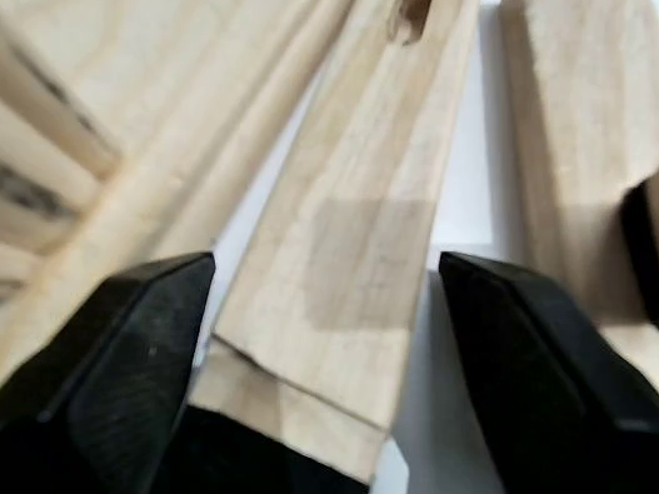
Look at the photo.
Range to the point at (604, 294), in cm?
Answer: 8.2
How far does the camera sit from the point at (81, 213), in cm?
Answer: 10.1
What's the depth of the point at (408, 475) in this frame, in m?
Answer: 0.085
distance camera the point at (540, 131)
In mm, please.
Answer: 107
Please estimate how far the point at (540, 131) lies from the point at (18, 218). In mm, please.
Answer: 134
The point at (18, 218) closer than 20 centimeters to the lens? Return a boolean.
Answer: True
